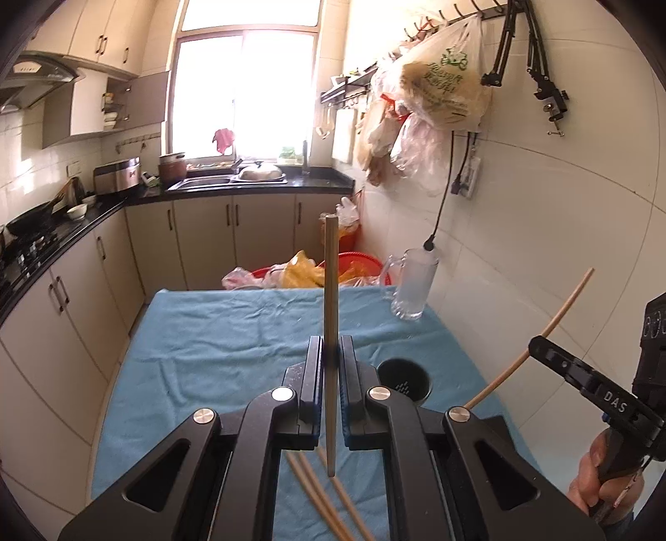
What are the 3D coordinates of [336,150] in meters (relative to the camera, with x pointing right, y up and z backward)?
(0.035, 0.866, -1.595)

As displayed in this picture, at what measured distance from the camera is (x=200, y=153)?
1630 mm

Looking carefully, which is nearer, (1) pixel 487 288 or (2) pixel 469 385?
(2) pixel 469 385

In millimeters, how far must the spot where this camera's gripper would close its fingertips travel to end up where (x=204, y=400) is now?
330

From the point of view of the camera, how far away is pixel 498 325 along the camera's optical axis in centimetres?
51.5

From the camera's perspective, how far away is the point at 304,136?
1745 mm

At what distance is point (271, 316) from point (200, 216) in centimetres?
108.7

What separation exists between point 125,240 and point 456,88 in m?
1.728

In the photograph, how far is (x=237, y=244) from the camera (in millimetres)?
1461

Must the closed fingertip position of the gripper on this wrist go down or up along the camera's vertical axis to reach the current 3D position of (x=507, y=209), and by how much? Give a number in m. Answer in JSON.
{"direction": "up", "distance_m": 0.192}

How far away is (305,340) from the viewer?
1.604ft

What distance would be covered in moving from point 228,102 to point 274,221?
3.553 feet

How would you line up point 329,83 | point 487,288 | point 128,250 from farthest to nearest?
point 329,83, point 128,250, point 487,288

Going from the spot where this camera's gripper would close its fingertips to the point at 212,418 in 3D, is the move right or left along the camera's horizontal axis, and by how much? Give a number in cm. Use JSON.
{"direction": "left", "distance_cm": 3.6}

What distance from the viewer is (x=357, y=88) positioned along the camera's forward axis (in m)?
1.140

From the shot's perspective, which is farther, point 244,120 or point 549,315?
point 244,120

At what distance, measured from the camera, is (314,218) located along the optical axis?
1.489 metres

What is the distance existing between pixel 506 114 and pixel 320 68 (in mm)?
1635

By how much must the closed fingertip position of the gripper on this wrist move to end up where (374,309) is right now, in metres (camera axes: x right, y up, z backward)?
(0.103, -0.041, -0.470)

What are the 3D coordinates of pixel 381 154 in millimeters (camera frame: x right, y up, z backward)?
(198, 481, -908)

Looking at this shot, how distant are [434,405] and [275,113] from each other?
200.2 cm

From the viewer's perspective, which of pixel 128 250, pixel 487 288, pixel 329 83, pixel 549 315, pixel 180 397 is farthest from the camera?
pixel 329 83

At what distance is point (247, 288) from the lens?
89.2cm

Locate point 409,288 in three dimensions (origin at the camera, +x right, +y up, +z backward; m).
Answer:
(0.174, -0.024, -0.549)

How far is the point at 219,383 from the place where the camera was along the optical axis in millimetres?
372

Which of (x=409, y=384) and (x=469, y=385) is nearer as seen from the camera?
(x=409, y=384)

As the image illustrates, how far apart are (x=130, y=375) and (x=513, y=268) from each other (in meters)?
0.811
